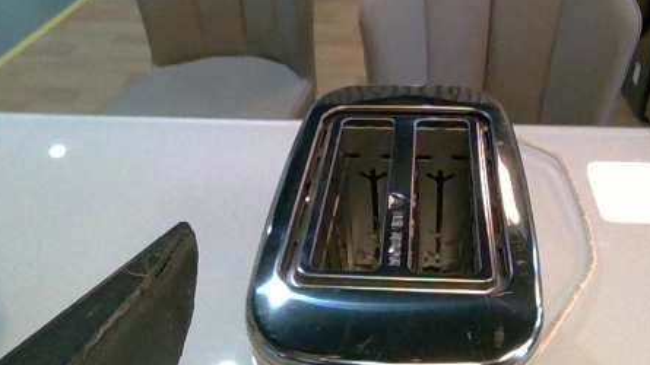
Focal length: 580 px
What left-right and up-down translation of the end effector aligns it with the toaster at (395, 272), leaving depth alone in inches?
Roughly 0.2 in to the left and 6.0 in down.
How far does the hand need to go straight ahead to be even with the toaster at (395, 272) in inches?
It's 5.8 in.
